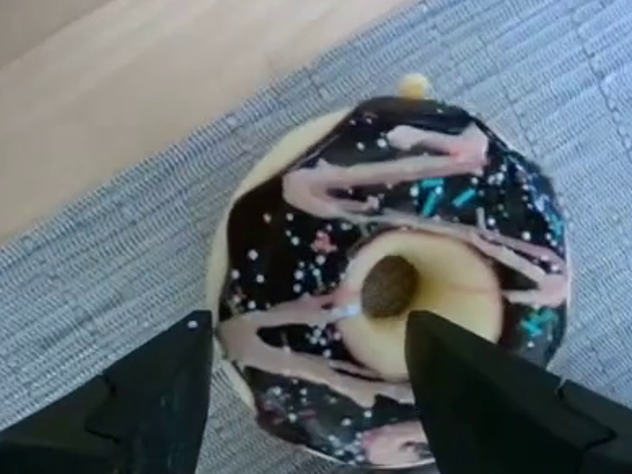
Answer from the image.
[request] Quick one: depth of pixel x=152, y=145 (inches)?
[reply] 4.7
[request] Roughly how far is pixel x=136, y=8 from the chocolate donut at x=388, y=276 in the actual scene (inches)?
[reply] 3.3
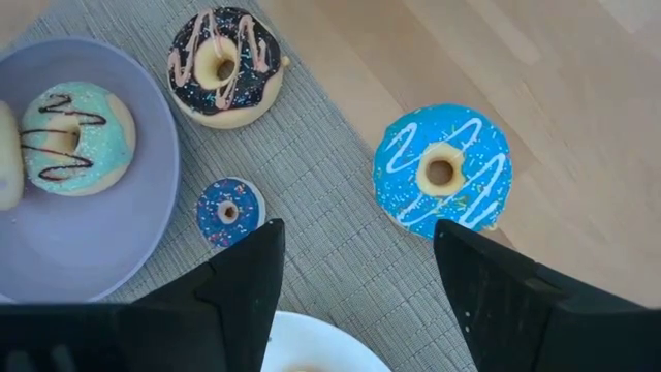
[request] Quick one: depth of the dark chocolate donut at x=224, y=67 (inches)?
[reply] 9.7
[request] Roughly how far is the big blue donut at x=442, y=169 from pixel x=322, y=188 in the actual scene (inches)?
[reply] 3.2
